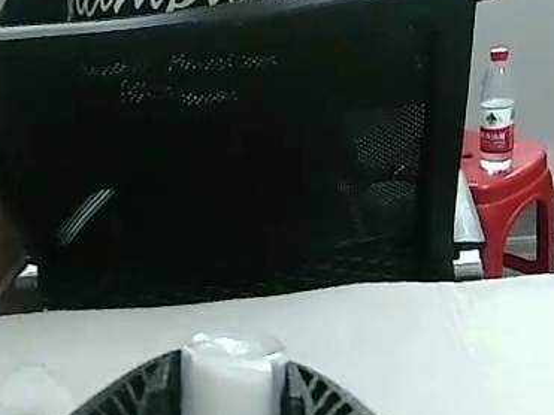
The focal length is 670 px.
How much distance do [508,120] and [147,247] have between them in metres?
0.72

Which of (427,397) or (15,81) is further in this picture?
(15,81)

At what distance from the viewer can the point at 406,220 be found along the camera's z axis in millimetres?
625

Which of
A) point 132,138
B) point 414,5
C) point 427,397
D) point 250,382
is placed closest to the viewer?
point 250,382

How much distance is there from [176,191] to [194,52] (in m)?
0.15

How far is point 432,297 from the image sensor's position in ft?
1.44

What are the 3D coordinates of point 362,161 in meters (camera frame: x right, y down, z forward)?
(0.072, -0.038, 0.583)

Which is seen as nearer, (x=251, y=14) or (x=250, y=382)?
(x=250, y=382)

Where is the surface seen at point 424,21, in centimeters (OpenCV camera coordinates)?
(9.9, -12.4, 47.1)

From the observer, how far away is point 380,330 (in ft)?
1.37

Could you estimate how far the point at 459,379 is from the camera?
370mm

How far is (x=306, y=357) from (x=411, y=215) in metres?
0.26

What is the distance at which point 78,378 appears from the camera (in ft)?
1.35

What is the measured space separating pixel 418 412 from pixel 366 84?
26.2 centimetres

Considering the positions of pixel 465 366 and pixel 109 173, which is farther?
pixel 109 173

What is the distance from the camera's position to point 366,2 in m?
0.46

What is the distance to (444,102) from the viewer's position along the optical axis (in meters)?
0.52

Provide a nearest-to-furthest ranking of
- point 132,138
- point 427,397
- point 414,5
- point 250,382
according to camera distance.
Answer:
point 250,382 → point 427,397 → point 414,5 → point 132,138

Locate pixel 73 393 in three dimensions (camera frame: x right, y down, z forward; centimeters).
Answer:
(-12.4, 11.3, 39.8)

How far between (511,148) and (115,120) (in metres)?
0.80

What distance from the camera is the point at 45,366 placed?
42.2 cm

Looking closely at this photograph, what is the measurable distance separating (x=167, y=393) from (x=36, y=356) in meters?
0.35

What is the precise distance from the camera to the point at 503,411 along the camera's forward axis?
0.35m
